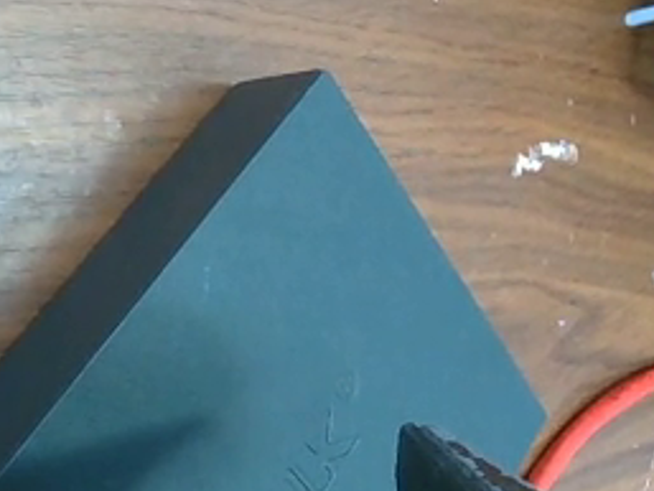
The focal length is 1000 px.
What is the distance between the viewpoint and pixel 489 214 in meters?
0.252

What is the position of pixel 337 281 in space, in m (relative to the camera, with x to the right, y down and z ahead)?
(0.001, 0.006, 0.180)

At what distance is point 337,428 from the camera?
18.1cm

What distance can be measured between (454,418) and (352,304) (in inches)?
1.50

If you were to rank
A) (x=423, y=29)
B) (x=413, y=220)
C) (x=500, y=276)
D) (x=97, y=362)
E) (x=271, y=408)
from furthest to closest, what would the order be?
(x=500, y=276)
(x=423, y=29)
(x=413, y=220)
(x=271, y=408)
(x=97, y=362)

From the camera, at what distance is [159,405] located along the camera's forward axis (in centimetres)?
15.3

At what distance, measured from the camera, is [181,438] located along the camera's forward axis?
15.6 centimetres

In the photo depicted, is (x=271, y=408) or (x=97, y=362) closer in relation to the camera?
(x=97, y=362)

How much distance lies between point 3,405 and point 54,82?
0.056 meters

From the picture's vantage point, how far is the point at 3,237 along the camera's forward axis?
161 mm

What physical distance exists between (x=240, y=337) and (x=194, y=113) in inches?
1.90

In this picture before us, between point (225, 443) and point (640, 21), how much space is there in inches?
7.33

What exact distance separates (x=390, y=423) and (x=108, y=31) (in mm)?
89

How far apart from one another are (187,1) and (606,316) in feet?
0.529

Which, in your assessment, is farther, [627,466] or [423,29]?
[627,466]

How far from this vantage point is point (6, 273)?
161 mm

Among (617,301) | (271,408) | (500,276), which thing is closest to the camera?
(271,408)

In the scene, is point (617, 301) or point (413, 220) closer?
point (413, 220)

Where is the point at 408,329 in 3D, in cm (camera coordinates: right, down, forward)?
(1.5, 1.6, 19.4)

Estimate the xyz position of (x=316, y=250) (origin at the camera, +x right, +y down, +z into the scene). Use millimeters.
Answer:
(-2, 1, 176)

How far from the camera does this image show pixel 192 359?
0.157 m

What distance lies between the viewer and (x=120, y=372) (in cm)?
14.8

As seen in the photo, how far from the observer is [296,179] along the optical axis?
173 mm
